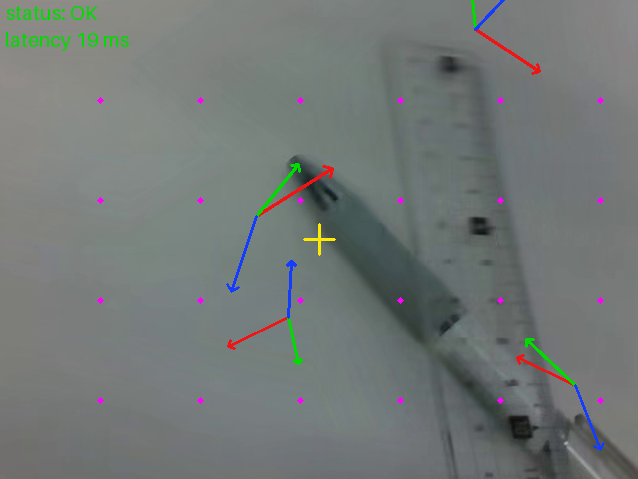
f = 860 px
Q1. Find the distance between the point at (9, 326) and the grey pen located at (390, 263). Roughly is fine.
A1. 86 millimeters

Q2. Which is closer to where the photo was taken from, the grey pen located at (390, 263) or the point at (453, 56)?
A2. The grey pen located at (390, 263)

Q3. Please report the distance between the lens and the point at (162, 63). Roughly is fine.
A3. 218 millimeters

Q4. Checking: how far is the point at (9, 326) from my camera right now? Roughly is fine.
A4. 188 millimeters

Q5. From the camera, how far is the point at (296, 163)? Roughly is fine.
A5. 213 millimeters

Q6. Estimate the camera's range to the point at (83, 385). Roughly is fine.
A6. 187 millimeters

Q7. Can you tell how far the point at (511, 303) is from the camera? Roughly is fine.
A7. 214 millimeters

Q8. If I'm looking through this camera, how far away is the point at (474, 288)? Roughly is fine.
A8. 213 millimeters

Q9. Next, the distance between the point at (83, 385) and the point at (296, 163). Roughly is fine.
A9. 72 millimeters

